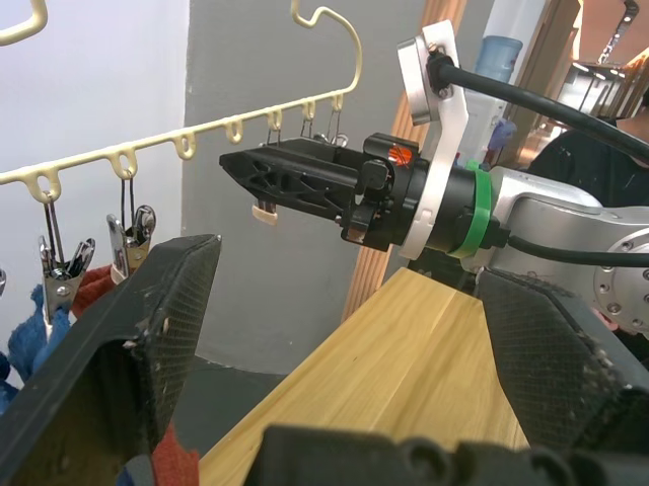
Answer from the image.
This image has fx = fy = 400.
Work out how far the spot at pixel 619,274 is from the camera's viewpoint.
Roughly 184 mm from the viewpoint.
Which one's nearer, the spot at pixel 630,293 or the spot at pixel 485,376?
The closer one is the spot at pixel 630,293.
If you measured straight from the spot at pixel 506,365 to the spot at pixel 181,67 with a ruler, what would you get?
roughly 1048 mm
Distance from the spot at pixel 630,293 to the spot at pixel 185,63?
That's roughly 1004 mm.
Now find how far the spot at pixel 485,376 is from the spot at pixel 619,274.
About 325 mm, straight-line.
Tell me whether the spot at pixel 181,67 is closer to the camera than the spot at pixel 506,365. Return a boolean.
False
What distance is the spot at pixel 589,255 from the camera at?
Approximately 173 mm.
